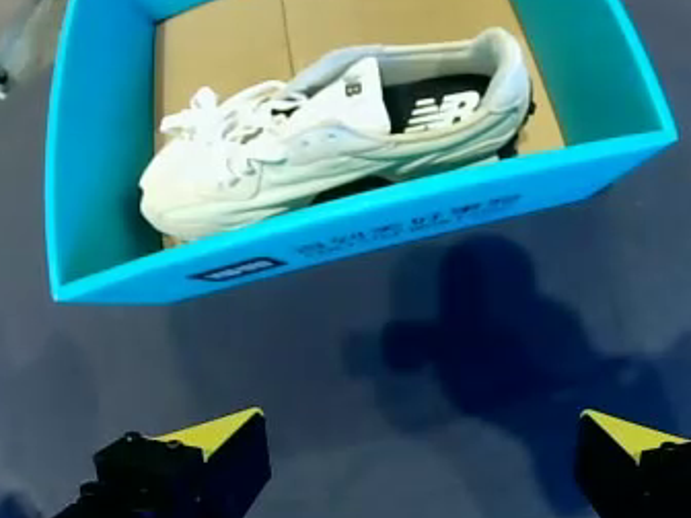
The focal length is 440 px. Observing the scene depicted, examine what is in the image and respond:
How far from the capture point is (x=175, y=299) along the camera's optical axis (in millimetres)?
342

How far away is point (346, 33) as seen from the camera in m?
0.352

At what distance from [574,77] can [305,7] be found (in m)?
0.252

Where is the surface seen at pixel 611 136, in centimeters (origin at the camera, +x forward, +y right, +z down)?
(23.6, 17.1, -8.2)

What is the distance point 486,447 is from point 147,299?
0.936 feet

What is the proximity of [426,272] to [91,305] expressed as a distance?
32.3 cm

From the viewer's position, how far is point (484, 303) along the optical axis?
31.6cm

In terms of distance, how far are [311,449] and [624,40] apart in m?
0.366

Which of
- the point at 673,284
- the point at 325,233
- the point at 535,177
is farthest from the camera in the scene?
the point at 673,284

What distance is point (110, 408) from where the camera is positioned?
364mm

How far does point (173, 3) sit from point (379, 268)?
0.343 m

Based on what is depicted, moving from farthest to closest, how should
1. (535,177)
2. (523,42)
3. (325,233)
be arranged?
(523,42) → (325,233) → (535,177)

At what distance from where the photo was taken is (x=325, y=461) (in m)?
0.326

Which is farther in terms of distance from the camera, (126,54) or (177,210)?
(126,54)

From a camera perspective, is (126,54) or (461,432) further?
(126,54)

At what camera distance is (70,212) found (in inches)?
9.75

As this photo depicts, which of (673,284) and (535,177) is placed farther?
(673,284)

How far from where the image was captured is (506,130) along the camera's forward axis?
248 millimetres

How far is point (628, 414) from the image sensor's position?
0.936 ft

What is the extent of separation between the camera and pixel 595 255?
304 millimetres

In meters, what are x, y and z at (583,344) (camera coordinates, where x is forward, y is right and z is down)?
(0.300, 0.185, 0.069)

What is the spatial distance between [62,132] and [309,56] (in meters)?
0.218

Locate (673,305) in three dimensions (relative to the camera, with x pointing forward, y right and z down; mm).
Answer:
(287, 274, 40)
